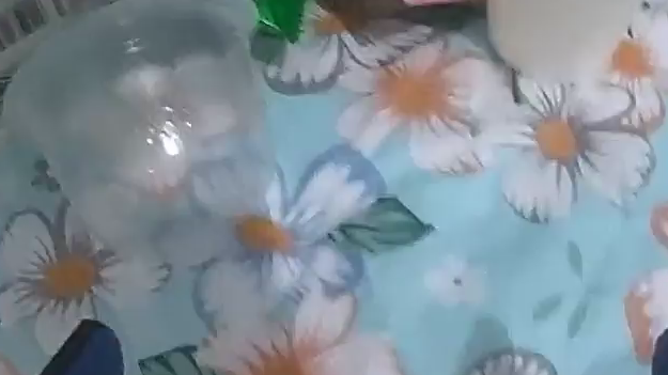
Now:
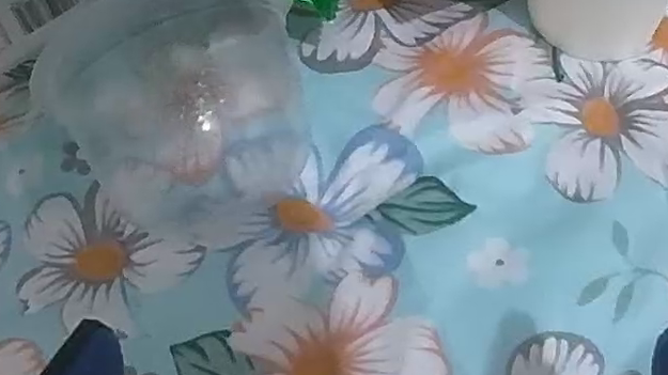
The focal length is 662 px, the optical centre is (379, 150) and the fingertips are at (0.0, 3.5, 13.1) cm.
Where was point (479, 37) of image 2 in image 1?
[440, 61]
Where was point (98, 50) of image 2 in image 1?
[70, 71]
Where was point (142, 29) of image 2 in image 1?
[112, 52]
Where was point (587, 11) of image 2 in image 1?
[546, 35]
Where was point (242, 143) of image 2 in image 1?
[208, 164]
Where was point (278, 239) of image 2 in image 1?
[243, 258]
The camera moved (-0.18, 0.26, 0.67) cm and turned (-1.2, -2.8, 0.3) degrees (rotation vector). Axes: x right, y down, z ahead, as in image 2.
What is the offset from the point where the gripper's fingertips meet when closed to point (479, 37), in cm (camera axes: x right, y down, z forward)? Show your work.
In image 1: (440, 61)
Lens distortion: small
Without the rotation = (440, 61) rotated by (1.2, 2.8, -0.3) degrees = (473, 46)
Disparity in y = 46 - 37 = 9 px, too small to triangulate
Depth ≈ 25.1 cm
Right of the camera ≈ 3.9 cm
Down from the camera ≈ -4.4 cm
Offset = (right, down, depth) - fingertips = (3.9, -4.4, 25.1) - (0.0, 3.5, 13.1) = (3.9, -7.9, 12.0) cm
Would the fingertips close on that exact spot? no
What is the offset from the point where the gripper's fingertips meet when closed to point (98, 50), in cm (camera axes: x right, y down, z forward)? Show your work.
In image 1: (70, 71)
Lens distortion: too large to triangulate
Depth ≈ 20.4 cm
Right of the camera ≈ -9.3 cm
Down from the camera ≈ -3.3 cm
Offset = (right, down, depth) - fingertips = (-9.3, -3.3, 20.4) - (0.0, 3.5, 13.1) = (-9.3, -6.8, 7.3) cm
Would the fingertips close on that exact spot? no
